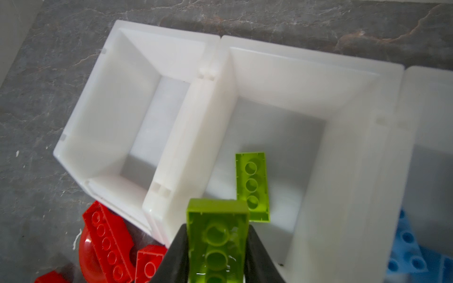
What move in the gripper's own frame would carry the fingertips to the lime green studded plastic brick at [217, 218]?
A. right by 0.001 m, up by 0.021 m, back by 0.008 m B. right by 0.001 m, down by 0.021 m, back by 0.008 m
A

